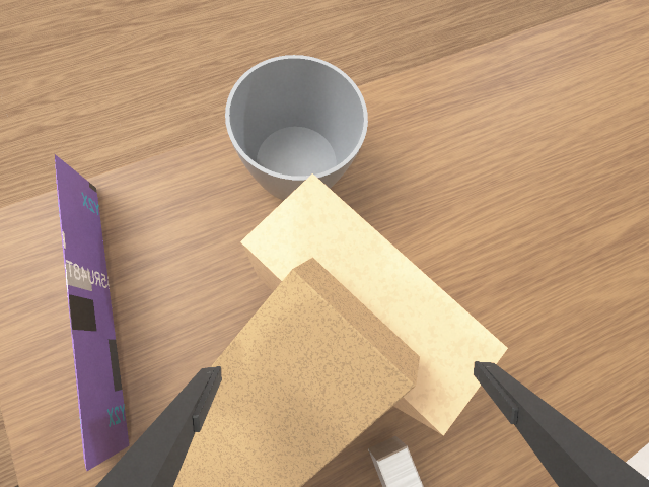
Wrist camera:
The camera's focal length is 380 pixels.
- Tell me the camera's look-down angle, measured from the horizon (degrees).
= 74
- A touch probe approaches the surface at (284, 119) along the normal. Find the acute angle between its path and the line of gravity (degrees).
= 76
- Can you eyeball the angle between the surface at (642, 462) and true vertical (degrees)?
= 0
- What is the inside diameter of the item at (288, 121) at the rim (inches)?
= 2.8
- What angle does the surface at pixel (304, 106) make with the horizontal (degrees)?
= 78
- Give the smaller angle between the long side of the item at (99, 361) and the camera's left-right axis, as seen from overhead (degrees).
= 75
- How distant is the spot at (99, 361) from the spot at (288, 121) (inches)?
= 7.1
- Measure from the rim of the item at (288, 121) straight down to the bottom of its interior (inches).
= 2.1
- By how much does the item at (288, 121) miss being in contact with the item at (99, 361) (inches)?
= 3.6
